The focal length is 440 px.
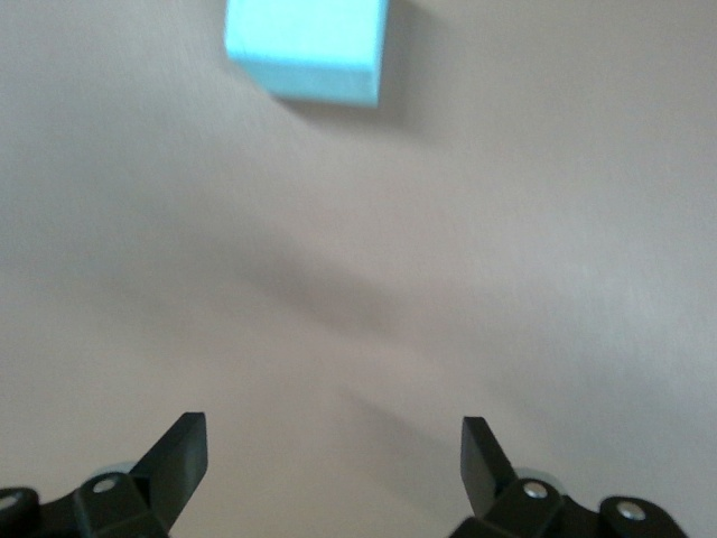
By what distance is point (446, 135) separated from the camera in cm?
22.5

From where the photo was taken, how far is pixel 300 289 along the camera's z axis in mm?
243

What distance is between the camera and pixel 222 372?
254 mm

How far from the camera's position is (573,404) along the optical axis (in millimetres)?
242

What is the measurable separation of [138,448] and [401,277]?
19.4cm

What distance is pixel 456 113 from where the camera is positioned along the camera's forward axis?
22.3 cm

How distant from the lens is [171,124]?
9.21 inches

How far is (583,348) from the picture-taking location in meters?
0.237

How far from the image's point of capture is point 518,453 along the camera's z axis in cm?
24.9

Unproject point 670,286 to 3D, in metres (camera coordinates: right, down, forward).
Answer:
(0.164, 0.007, 0.229)

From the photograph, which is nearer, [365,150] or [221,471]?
[365,150]

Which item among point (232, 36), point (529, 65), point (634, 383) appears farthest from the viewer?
point (634, 383)

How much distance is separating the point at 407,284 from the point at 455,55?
12.0cm

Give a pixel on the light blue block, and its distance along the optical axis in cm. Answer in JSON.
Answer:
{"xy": [308, 50], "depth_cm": 16.6}

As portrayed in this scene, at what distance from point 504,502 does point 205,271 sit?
19.7 cm

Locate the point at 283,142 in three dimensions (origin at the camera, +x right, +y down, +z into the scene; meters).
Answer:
(-0.042, -0.070, 0.231)

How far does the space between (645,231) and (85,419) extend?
341 millimetres

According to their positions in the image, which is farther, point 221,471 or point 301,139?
point 221,471
